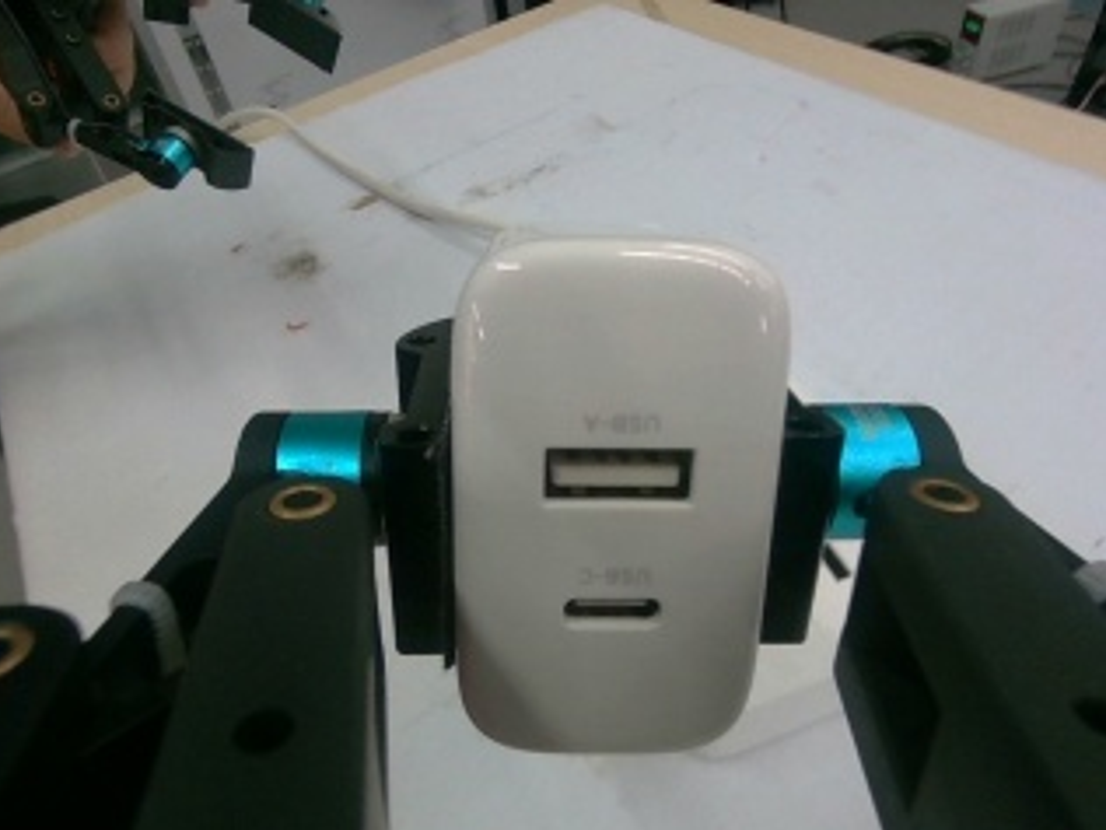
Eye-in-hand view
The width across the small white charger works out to 3.5 centimeters.
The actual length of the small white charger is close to 6.0 centimeters.
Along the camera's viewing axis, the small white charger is 7.9 centimeters out.
